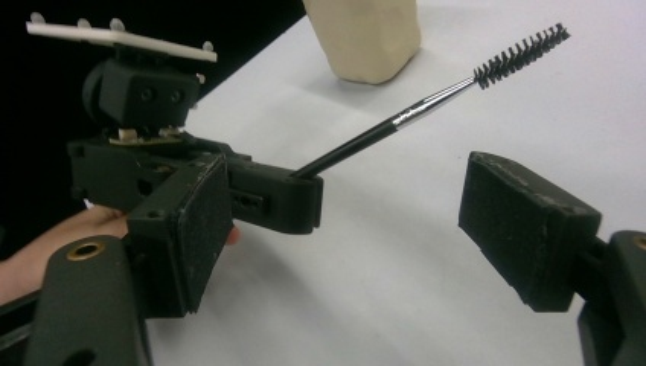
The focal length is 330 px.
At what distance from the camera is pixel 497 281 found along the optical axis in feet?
0.597

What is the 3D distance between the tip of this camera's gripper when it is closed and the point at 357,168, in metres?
0.167

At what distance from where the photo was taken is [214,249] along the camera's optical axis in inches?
3.54

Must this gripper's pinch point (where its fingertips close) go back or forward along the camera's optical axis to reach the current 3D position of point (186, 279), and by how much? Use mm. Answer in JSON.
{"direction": "back", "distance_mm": 39}

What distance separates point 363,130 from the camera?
0.304m

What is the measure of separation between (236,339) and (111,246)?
17.7cm

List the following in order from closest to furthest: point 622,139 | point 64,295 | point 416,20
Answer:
point 64,295 → point 622,139 → point 416,20

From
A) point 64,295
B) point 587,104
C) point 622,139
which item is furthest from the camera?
point 587,104

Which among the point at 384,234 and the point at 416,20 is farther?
the point at 416,20

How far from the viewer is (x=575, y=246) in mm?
70

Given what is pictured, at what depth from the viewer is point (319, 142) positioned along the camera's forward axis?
0.317m

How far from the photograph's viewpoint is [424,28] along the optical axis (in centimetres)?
37.5

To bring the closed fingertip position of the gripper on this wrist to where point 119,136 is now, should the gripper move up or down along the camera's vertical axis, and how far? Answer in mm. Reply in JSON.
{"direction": "up", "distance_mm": 31}

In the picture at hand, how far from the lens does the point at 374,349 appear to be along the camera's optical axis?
0.184 metres

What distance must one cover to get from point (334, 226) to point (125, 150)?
0.146m

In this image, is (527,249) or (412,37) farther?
(412,37)

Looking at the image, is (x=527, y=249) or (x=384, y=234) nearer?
(x=527, y=249)

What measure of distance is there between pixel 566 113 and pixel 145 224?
273mm

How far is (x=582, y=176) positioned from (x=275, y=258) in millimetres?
210

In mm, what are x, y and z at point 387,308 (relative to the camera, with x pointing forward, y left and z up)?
(195, -39, -74)

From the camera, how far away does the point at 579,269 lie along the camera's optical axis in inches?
2.75

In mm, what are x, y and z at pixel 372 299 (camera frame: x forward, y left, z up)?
(202, -31, -71)

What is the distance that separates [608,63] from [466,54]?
0.109 meters

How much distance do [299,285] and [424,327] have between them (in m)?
0.086

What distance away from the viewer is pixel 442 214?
8.68 inches

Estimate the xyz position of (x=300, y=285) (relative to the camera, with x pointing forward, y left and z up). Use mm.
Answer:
(227, 15, -71)

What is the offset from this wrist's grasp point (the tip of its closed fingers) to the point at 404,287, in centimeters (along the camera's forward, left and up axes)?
(8.7, -4.1, -5.7)
